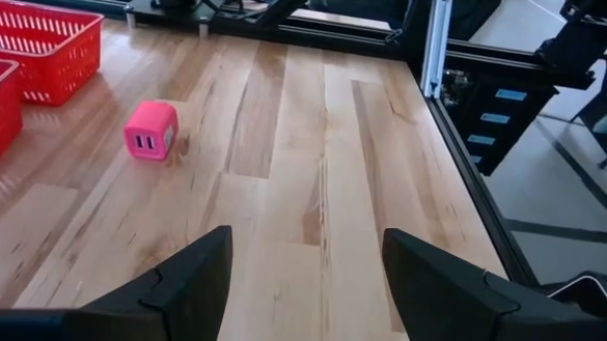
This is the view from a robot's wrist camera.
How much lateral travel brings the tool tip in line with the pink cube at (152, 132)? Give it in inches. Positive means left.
+4.4
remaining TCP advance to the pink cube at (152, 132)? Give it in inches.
6.8
